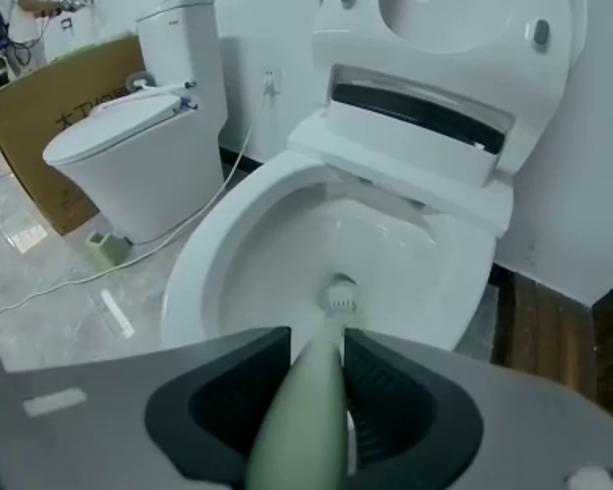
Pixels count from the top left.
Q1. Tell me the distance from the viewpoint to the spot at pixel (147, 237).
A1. 29.8 inches.

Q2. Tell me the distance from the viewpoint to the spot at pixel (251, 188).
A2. 14.1 inches.

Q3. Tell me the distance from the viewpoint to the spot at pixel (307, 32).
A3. 19.1 inches.

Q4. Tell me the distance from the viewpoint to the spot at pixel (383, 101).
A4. 13.0 inches.

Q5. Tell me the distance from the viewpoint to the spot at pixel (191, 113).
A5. 24.4 inches.

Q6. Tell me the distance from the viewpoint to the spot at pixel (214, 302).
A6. 11.2 inches.

